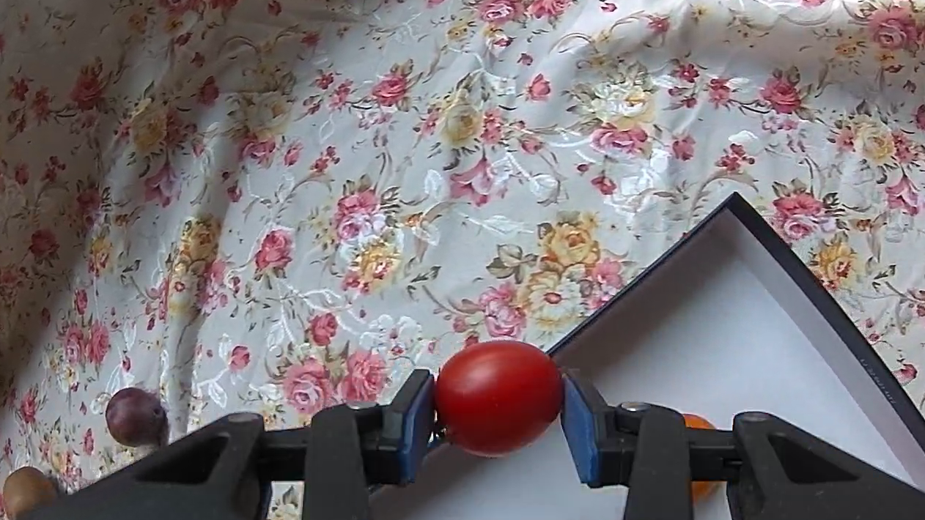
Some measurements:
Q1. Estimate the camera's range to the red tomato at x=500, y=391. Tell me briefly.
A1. 12.3 cm from the camera.

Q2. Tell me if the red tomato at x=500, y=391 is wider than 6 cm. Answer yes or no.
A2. no

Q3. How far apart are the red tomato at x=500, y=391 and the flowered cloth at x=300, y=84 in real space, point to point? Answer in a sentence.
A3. I'd say 26.8 cm.

